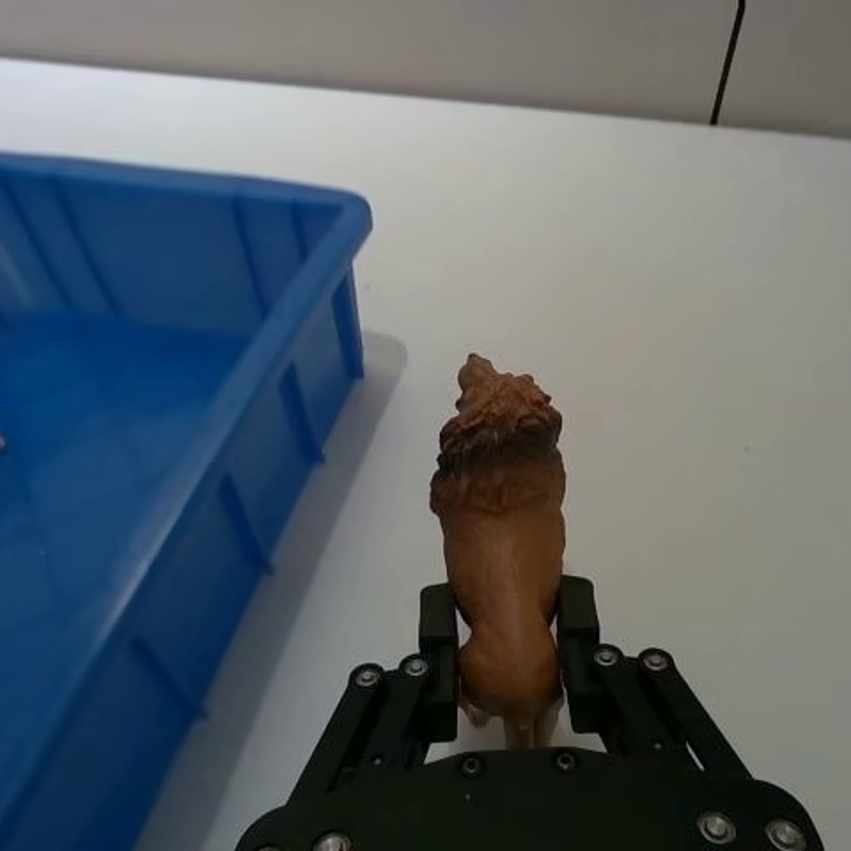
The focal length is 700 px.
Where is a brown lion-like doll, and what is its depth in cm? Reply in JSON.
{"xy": [499, 515], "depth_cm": 15.9}
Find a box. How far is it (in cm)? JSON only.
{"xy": [304, 320], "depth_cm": 20.8}
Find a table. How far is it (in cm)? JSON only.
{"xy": [773, 355], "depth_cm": 30.3}
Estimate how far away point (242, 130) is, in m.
0.436
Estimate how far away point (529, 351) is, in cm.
30.4
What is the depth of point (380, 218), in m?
0.373
